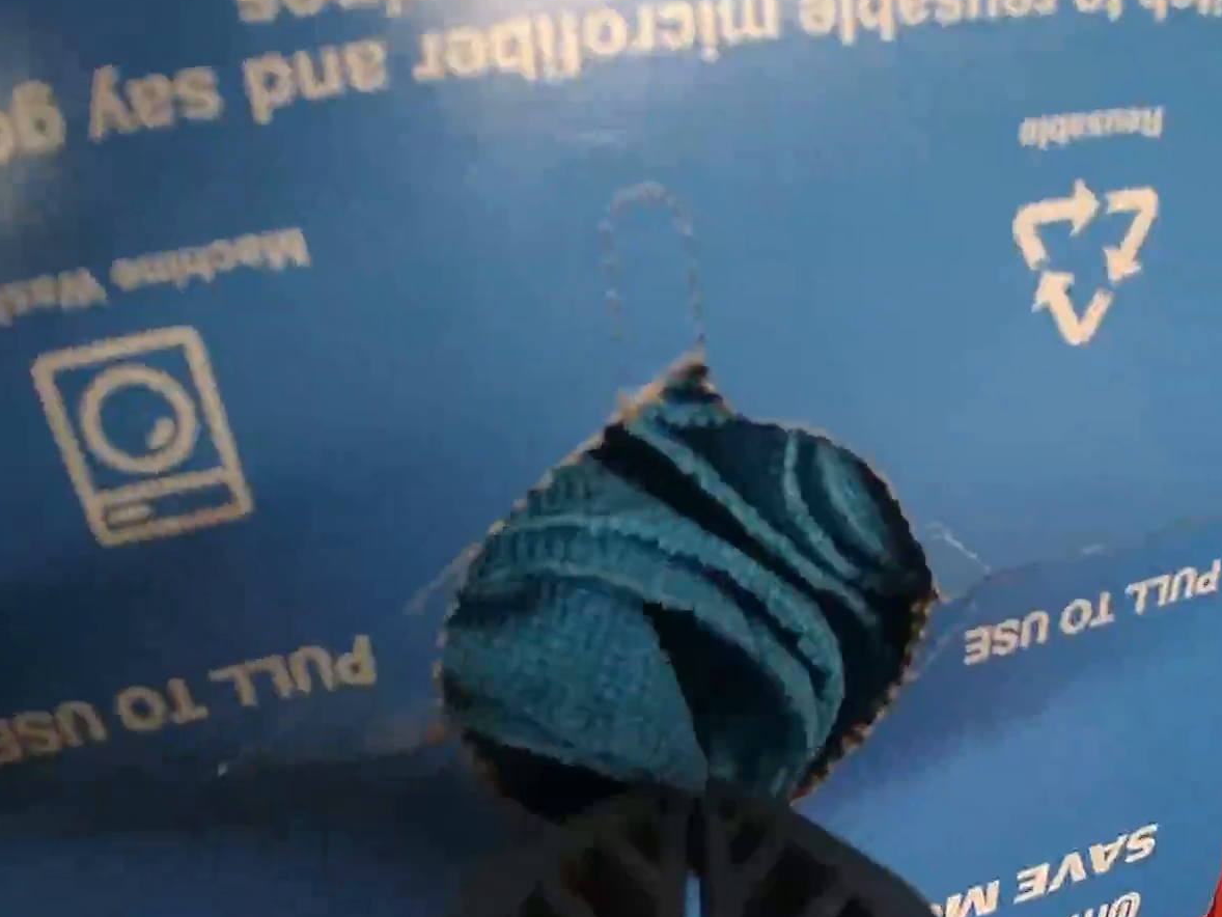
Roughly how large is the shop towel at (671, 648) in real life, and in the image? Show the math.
Actual size ≈ 4.2 cm
Edges: (604, 781), (784, 426)
Size in pixels = sqrt((784 - 604)^2 + (781 - 426)^2) = 398 px
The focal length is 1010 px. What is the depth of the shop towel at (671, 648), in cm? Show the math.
Depth = focal length * actual size / size in pixels = 1010 * 4.2 / 398 = 10.7 cm
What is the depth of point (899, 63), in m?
0.087
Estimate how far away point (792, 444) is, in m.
0.101
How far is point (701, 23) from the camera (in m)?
0.081
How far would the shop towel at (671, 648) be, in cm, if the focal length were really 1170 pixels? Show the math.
Depth = focal length * actual size / size in pixels = 1170 * 4.2 / 398 = 12.3 cm
